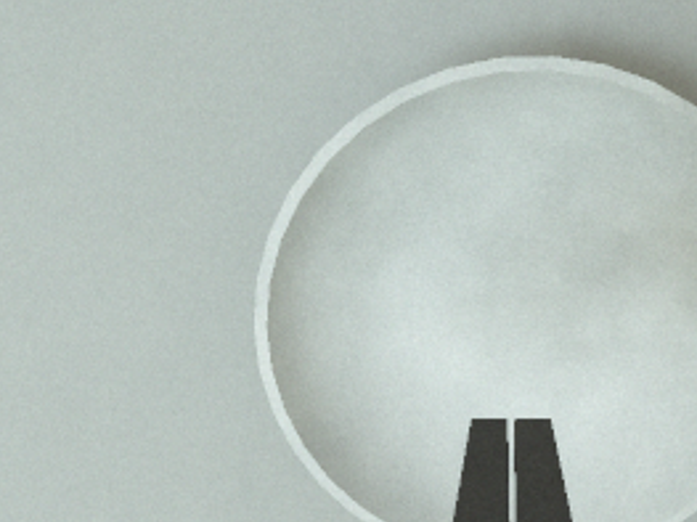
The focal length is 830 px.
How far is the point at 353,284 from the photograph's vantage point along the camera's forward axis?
0.224 meters

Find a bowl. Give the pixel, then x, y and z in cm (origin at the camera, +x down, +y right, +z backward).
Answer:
(528, 298), at (1.0, 5.0, -22.4)

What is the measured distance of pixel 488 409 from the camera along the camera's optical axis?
23.5 cm

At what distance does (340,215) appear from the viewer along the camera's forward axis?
8.33 inches

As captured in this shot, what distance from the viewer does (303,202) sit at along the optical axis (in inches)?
7.80
